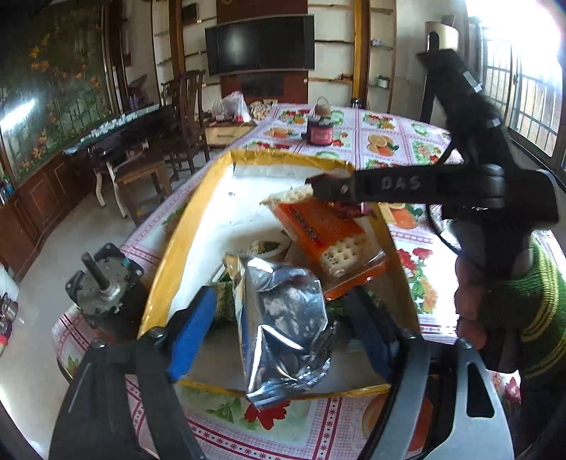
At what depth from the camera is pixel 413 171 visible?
7.6cm

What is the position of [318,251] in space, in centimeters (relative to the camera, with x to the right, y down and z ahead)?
(2.8, 1.4, 16.2)

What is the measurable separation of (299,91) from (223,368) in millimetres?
2582

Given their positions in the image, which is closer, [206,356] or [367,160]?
[206,356]

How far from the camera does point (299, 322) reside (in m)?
0.10

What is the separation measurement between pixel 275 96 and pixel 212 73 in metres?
0.84

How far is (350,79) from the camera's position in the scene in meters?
1.82

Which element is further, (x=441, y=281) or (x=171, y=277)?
(x=441, y=281)

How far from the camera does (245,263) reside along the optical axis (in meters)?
0.11

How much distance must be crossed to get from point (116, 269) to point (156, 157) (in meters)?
1.43

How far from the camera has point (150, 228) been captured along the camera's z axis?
24.1cm

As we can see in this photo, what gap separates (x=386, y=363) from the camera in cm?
6.2

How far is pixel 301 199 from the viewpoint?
19.8 cm

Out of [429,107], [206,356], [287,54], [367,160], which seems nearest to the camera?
[206,356]

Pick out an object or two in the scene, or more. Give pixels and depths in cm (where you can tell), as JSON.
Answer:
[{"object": "crumpled silver foil bag", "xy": [287, 318], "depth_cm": 10.0}, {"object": "dark jar", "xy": [320, 131], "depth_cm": 41.3}, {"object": "orange cracker pack", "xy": [329, 234], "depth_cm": 17.3}, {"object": "green-striped sleeve", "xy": [524, 311]}]

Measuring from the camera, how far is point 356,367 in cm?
12.9

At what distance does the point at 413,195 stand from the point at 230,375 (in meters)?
0.15

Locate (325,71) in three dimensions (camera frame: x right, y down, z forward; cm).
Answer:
(47.8, -173.8, 183.0)
